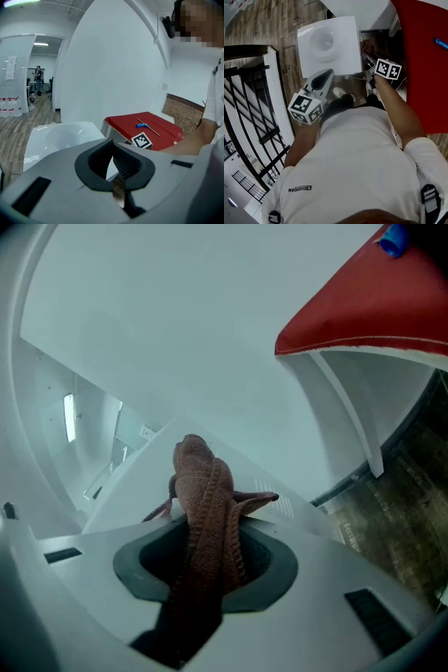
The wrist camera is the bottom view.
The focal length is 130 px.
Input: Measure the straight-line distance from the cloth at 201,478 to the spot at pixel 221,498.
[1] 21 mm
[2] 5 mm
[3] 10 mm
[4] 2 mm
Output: 1
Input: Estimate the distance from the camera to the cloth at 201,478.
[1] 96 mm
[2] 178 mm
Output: 1
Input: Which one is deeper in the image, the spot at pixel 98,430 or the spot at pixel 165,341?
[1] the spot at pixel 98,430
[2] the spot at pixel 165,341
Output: 1
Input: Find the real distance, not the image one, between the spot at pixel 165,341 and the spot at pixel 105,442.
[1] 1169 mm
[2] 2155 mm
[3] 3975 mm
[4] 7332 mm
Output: 3
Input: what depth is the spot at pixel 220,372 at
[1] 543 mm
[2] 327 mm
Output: 2
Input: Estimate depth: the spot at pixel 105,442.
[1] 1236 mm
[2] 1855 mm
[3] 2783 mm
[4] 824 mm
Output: 3
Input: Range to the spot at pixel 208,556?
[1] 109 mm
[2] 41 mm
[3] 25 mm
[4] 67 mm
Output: 4
